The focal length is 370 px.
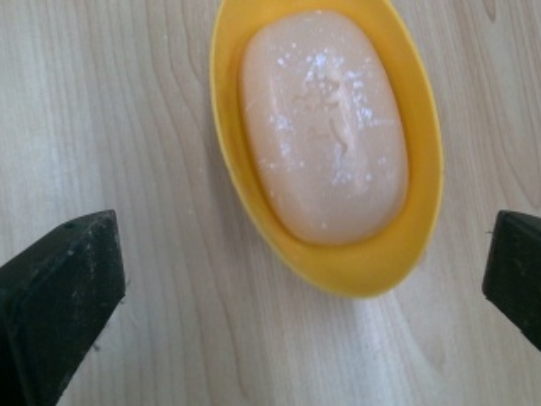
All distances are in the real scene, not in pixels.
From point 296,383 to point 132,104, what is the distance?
0.521 ft

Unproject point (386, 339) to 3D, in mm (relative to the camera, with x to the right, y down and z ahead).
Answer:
(56, 66, 176)

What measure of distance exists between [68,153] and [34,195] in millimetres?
27

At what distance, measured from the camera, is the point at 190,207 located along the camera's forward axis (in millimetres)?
181

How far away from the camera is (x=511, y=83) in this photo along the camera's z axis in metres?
0.184

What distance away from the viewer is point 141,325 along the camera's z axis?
0.177 m

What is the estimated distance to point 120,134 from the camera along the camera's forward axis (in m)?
0.183

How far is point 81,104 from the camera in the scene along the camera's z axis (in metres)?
0.184

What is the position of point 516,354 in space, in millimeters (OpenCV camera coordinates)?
(119, 73, 175)

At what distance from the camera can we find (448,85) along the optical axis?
0.184 meters

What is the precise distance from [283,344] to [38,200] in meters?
0.140

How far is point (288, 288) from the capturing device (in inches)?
7.00

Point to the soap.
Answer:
(322,127)

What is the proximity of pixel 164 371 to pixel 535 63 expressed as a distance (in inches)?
9.42

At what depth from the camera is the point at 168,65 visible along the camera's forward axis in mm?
186
